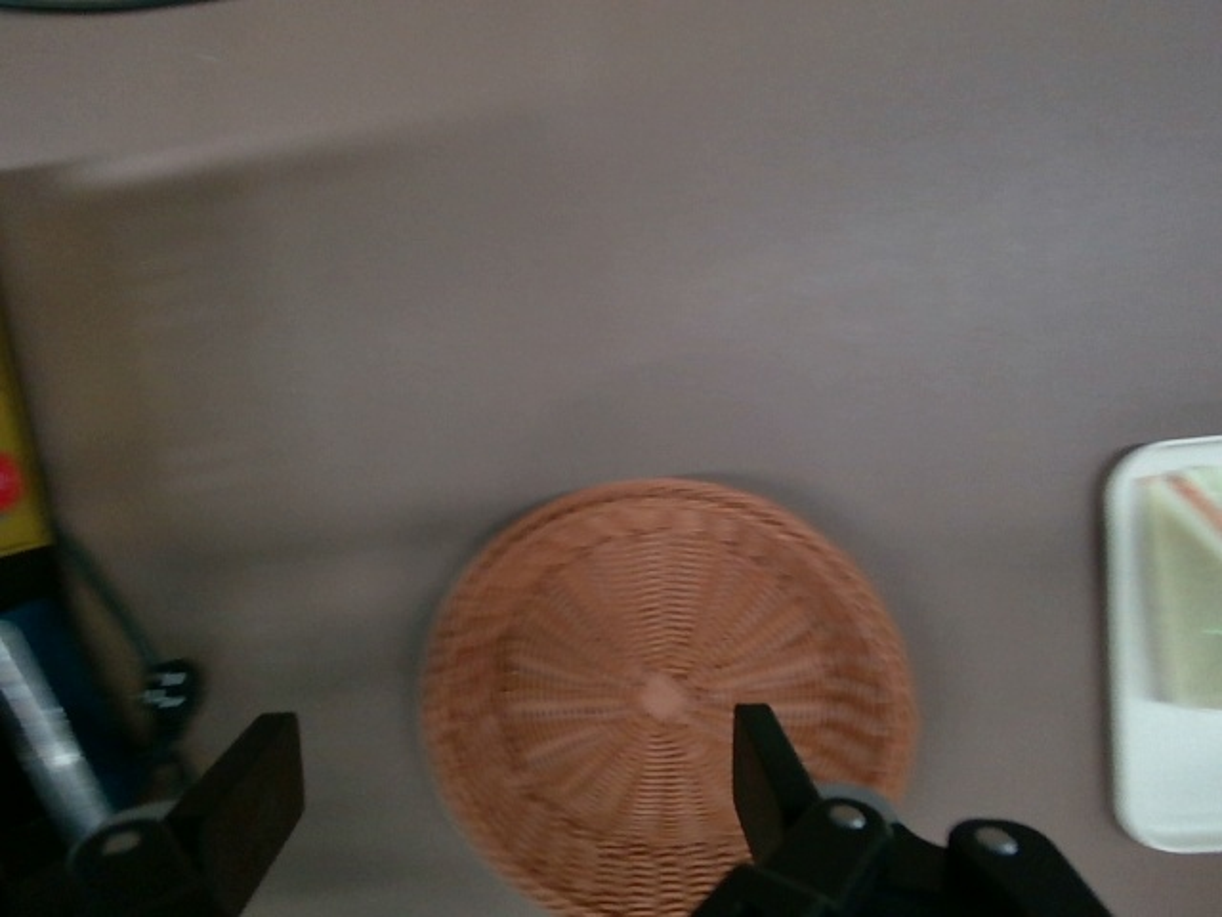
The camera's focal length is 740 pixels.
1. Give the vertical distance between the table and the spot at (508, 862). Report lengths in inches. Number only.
2
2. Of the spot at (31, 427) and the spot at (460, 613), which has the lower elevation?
spot at (31, 427)
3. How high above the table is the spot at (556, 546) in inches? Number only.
1
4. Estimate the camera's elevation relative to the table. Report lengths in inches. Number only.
19
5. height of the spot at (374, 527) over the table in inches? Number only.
0
